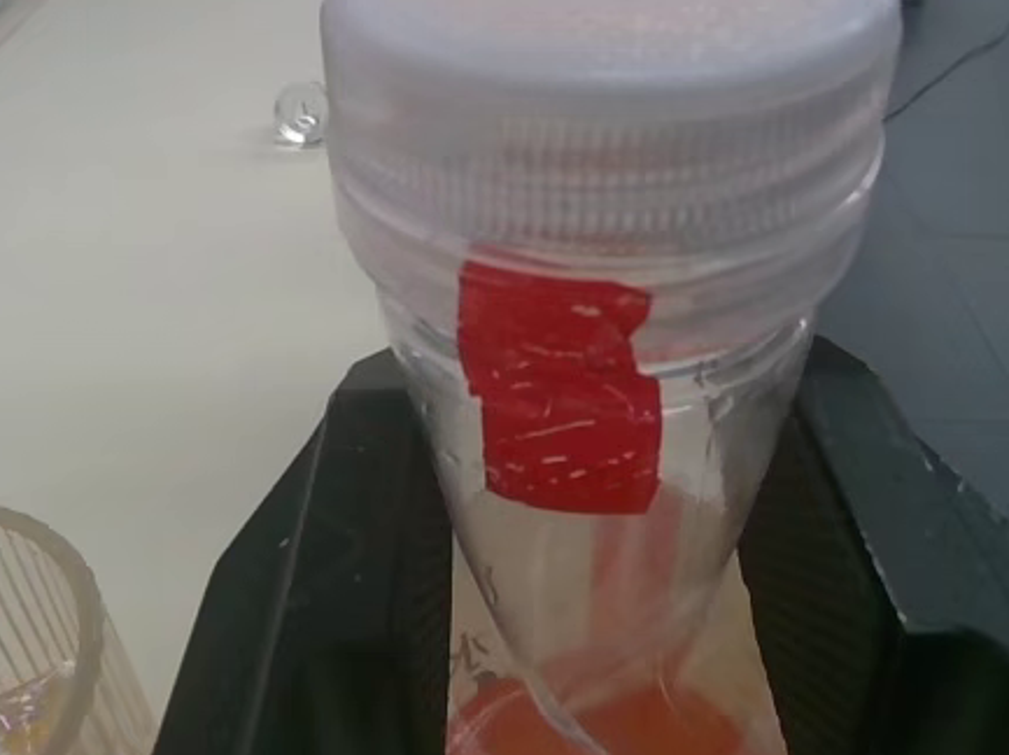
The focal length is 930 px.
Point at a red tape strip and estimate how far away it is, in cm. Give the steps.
Location: (572, 418)
Edge pixels: (468, 384), (657, 395)
Size in pixels = √((657 - 468)² + (395 - 384)²) = 189 px
Physical size ≈ 1.2 cm
Distance = focal length × physical size / size in pixels = 930 × 1.2 / 189 = 5.9 cm
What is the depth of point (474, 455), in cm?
6.4
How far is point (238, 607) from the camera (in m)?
0.061
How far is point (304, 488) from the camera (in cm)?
6.7
